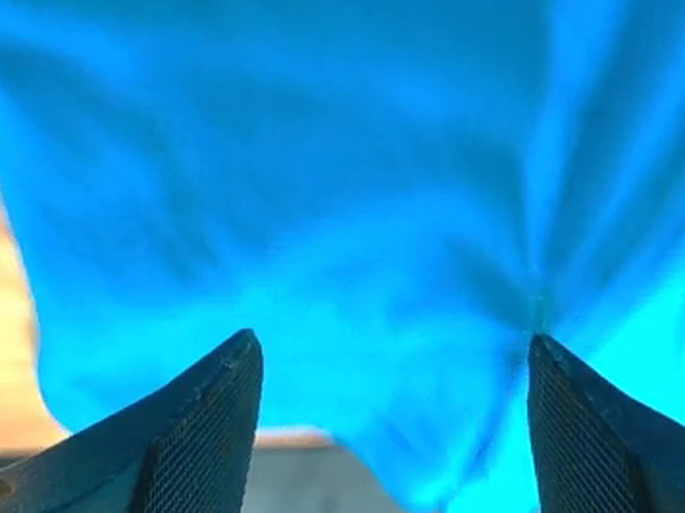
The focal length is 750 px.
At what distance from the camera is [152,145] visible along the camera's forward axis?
0.126 m

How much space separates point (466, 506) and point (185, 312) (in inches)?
4.11

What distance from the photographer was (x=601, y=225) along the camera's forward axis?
0.136 metres

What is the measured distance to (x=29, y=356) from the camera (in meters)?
0.200

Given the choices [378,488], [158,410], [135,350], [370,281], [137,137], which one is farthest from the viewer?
[378,488]

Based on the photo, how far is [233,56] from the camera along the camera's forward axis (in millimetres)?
111

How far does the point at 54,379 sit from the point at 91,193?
70 mm

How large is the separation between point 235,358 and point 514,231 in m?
0.056

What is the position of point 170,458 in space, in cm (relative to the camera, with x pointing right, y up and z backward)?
(-2.0, -2.4, -9.0)

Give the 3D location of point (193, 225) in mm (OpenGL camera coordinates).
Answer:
(-28, 6, -143)

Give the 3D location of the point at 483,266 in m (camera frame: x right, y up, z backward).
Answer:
(0.028, -0.002, -0.147)

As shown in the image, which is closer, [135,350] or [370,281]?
[370,281]

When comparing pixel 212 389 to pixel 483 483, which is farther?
pixel 483 483

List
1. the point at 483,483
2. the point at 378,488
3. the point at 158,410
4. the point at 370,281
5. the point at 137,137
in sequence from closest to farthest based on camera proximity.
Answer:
the point at 158,410 → the point at 137,137 → the point at 370,281 → the point at 483,483 → the point at 378,488

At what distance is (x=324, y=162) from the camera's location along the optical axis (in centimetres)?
12.9

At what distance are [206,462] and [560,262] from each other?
7.7 centimetres

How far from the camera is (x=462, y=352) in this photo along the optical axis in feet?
0.561

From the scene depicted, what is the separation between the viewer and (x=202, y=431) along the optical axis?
0.337 feet

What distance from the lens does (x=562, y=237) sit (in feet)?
0.457

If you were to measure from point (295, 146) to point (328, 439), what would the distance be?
0.471ft

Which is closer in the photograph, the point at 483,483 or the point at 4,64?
the point at 4,64

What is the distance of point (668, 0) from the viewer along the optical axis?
0.329ft
